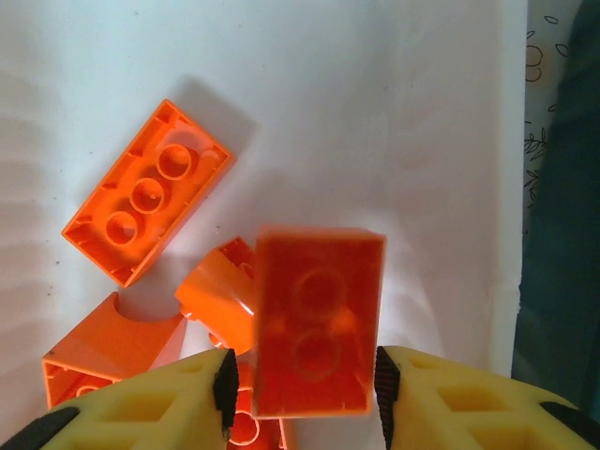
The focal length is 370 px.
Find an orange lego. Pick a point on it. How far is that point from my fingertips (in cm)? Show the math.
Where the fingertips would meet: at (307, 364), depth ≈ 9.3 cm
Orange lego: at (172, 164), depth ≈ 13.2 cm
Forward = object depth - fingertip depth = 13.2 - 9.3 = 3.9 cm
Right of the fingertips ≈ -4.8 cm
Down from the fingertips ≈ -5.7 cm
Straight-line distance = √(forward² + right² + down²) = √(3.9² + (-4.8)² + (-5.7)²) = 8.4 cm
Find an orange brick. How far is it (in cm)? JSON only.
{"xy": [109, 349], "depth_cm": 12.1}
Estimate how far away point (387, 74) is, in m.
0.136
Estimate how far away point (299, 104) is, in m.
0.139
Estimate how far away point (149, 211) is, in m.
0.130
